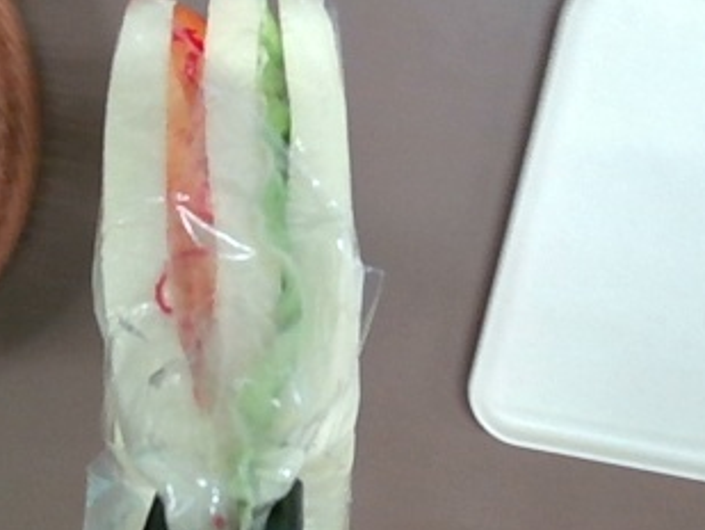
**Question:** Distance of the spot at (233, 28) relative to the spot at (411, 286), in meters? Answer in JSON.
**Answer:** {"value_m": 0.341}

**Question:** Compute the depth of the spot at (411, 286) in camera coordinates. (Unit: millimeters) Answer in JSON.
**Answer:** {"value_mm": 492}

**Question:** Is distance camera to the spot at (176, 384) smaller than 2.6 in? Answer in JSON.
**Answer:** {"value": false}

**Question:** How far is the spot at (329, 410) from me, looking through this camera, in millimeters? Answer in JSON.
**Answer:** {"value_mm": 145}

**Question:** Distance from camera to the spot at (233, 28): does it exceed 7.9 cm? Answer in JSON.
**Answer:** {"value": true}

